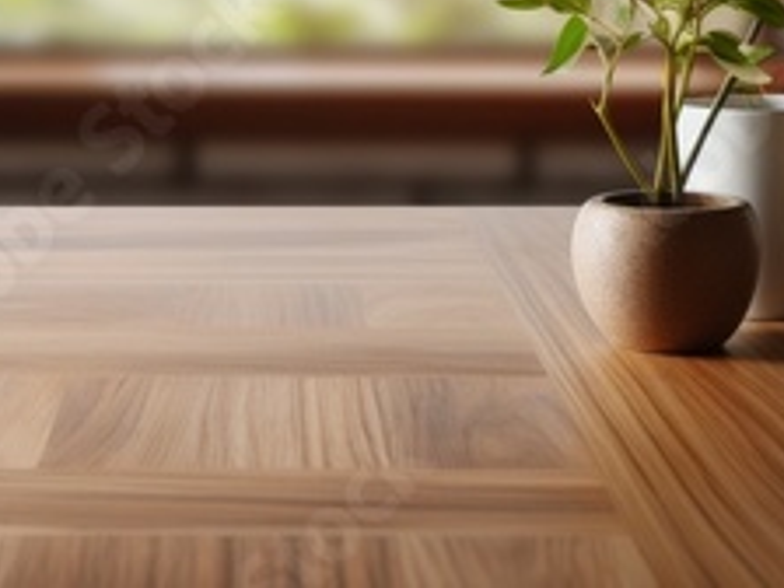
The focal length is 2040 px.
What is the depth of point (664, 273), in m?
1.099
